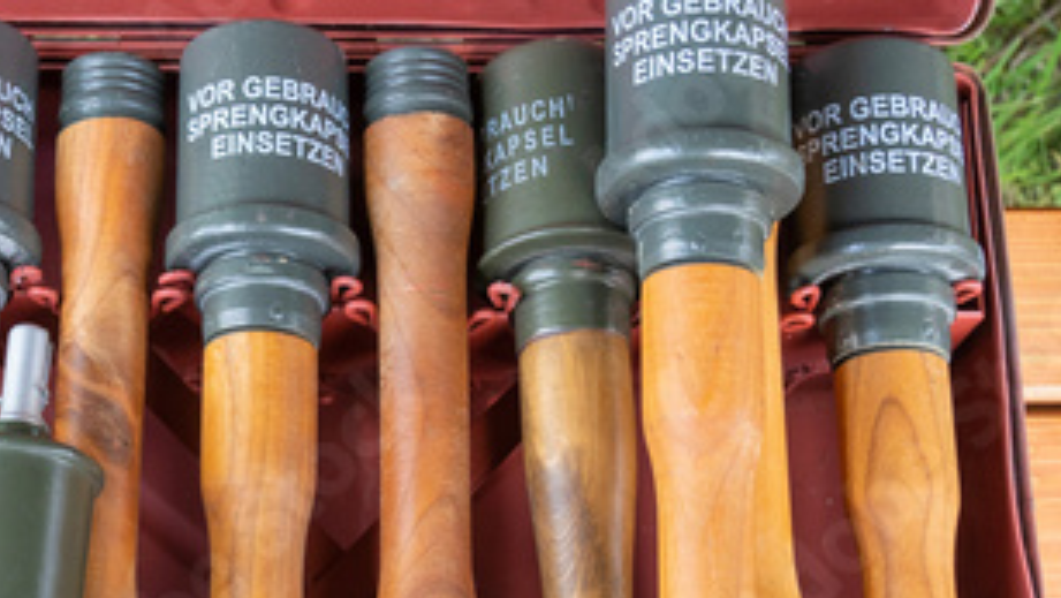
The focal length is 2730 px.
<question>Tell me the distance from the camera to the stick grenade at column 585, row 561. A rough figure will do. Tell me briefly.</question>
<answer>Estimated at 35 inches.</answer>
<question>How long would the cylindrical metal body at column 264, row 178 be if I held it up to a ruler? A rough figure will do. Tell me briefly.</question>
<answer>Roughly 4 inches.</answer>
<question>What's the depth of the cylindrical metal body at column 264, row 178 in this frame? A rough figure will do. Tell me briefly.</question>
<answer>Estimated at 35 inches.</answer>
